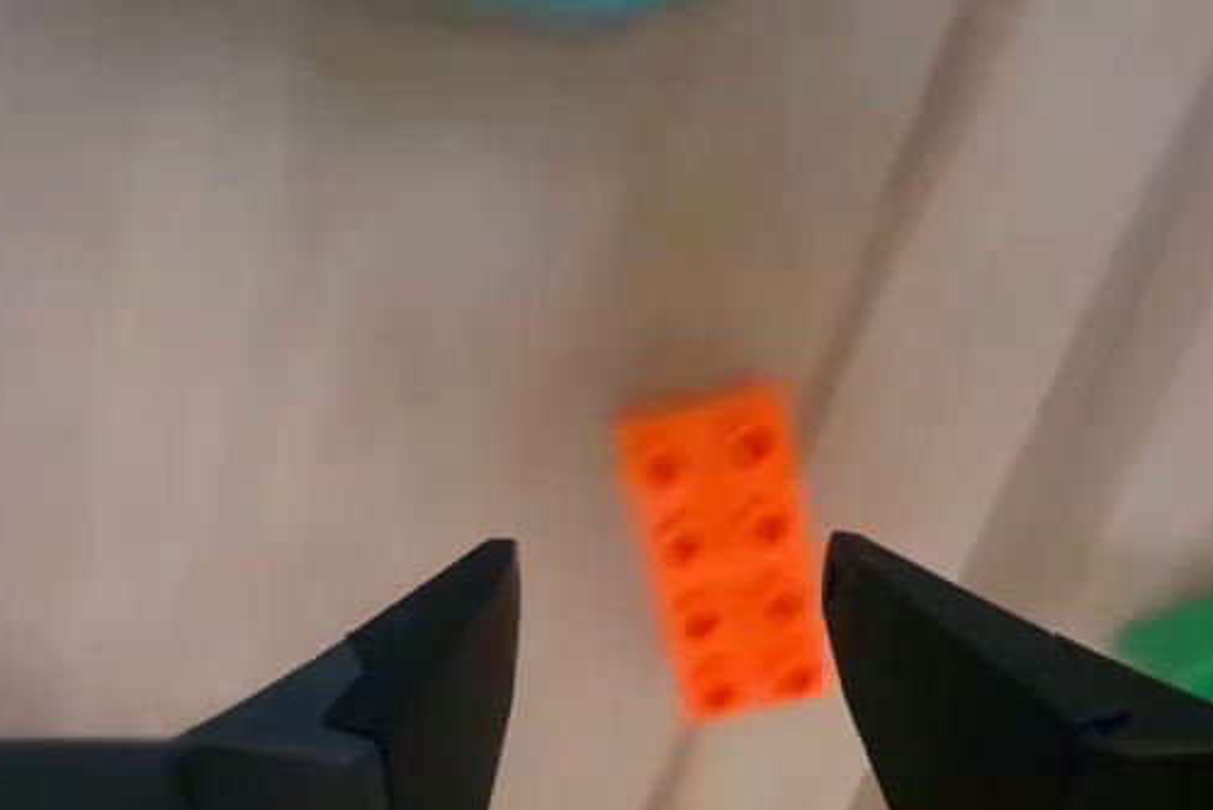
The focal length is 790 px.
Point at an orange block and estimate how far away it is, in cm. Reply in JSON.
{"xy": [723, 555], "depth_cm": 14.1}
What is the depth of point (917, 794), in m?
0.080
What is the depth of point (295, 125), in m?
0.145
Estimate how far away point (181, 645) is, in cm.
17.5
